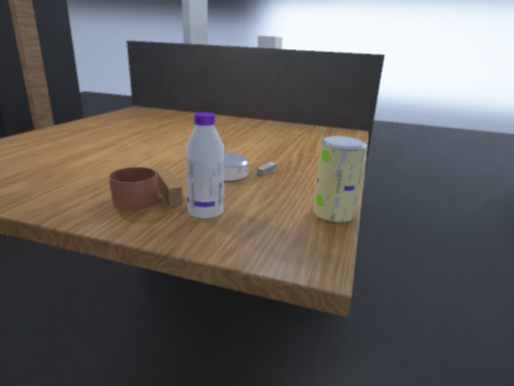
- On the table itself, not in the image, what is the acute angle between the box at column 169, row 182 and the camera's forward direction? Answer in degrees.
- 28°
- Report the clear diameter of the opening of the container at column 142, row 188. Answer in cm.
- 7.0cm
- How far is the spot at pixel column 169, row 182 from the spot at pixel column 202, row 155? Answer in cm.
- 11.0cm
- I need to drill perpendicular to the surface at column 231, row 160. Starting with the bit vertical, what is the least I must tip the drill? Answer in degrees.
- 1°
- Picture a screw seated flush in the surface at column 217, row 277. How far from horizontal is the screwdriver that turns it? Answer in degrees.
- 0°
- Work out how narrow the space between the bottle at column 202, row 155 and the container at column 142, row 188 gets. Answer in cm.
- 5.5cm
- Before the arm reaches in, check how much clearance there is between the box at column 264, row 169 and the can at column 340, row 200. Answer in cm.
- 16.1cm
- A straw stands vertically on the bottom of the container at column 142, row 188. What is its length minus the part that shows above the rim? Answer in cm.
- 4.5cm
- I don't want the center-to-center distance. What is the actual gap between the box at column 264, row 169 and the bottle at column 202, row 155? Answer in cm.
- 15.8cm
